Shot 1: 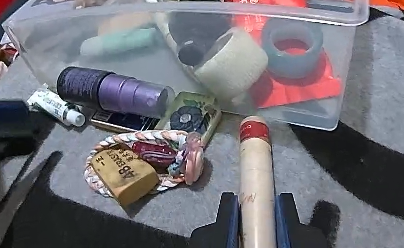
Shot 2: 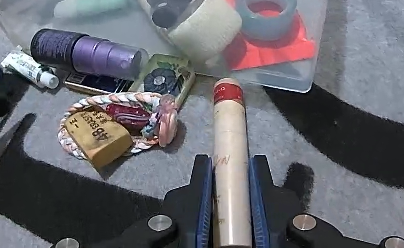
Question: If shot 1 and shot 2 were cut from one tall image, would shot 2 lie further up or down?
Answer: down

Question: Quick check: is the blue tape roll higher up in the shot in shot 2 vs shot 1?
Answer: yes

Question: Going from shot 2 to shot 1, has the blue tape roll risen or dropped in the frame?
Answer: dropped

